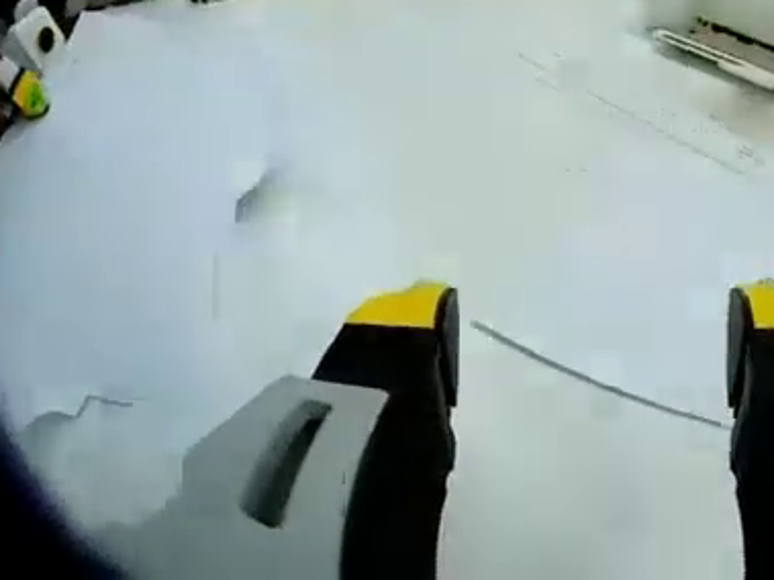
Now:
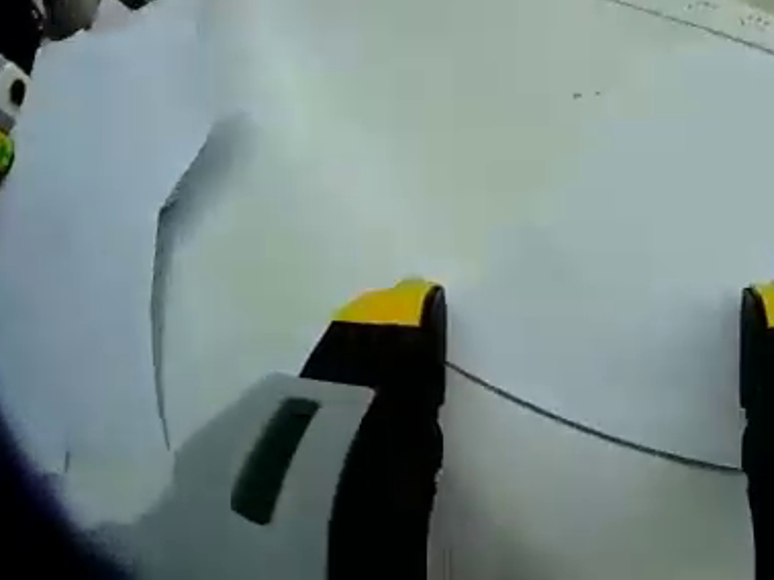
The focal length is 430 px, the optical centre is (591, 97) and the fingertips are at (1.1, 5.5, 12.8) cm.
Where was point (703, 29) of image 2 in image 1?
[667, 135]
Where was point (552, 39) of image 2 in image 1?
[547, 124]
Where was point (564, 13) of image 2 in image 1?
[554, 103]
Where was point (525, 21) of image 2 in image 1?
[525, 104]
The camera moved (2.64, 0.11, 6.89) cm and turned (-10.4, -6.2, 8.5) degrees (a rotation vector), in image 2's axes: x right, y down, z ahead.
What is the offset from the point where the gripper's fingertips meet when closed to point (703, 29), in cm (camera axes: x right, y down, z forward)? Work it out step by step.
Same point in image 1: (667, 135)
Lens distortion: too large to triangulate
Depth by eye ≈ 27.9 cm
Right of the camera ≈ 7.5 cm
Down from the camera ≈ -4.5 cm
From the fingertips = (right, down, depth) − fingertips = (7.5, -4.5, 27.9) − (1.1, 5.5, 12.8) = (6.4, -10.0, 15.1) cm
Between the fingers? no
